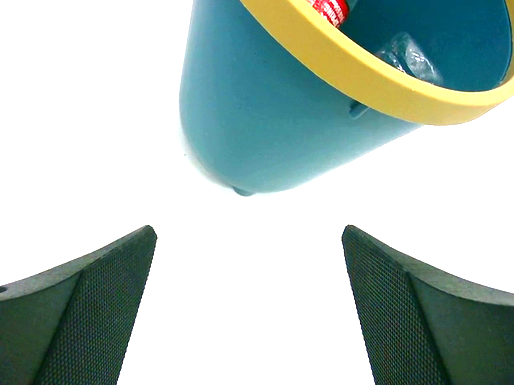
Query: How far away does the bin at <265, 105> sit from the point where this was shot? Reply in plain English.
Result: Around 20.7 cm.
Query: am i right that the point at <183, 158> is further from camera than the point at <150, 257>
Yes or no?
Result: Yes.
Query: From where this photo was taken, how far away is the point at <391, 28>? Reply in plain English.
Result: That's 31.9 cm.
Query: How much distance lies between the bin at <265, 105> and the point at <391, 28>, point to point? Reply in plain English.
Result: It comes to 20.7 cm.
